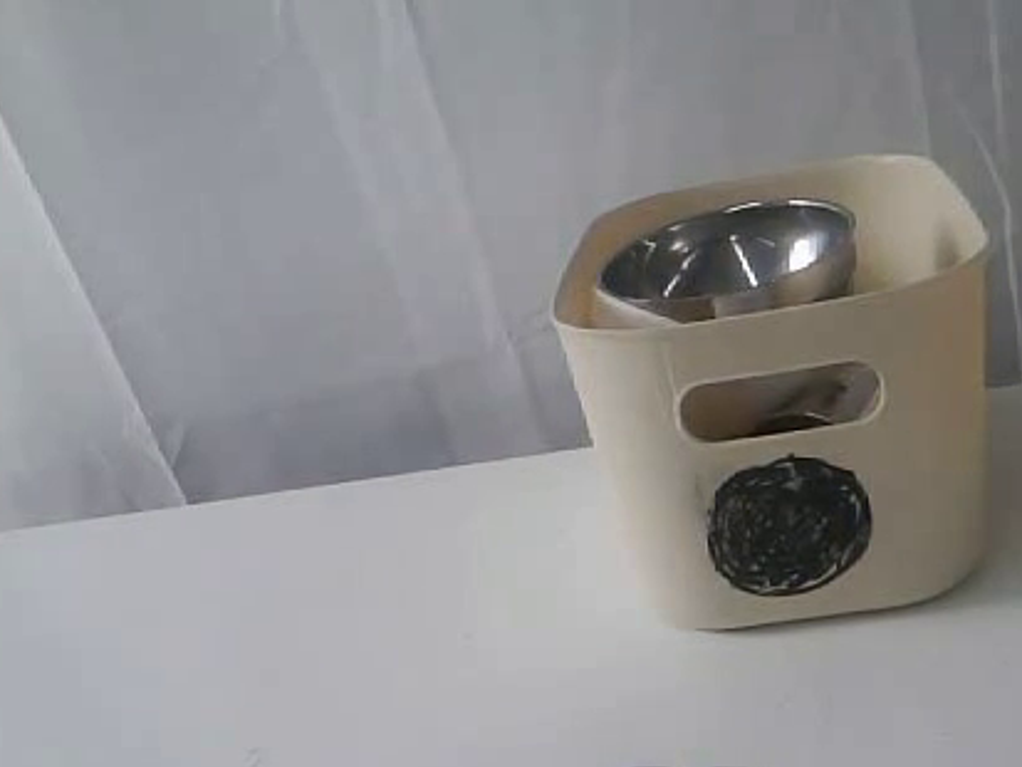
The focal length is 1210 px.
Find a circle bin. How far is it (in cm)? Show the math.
Pixel: (850, 515)
Endpoints: (591, 435), (983, 361)
Size in pixels = √((983 − 591)² + (435 − 361)²) = 399 px
Real size ≈ 15.6 cm
Distance = focal length × real size ÷ size in pixels = 1210 × 15.6 ÷ 399 = 47.3 cm
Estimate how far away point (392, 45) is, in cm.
70.9
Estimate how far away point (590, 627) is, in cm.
55.5
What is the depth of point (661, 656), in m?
0.521
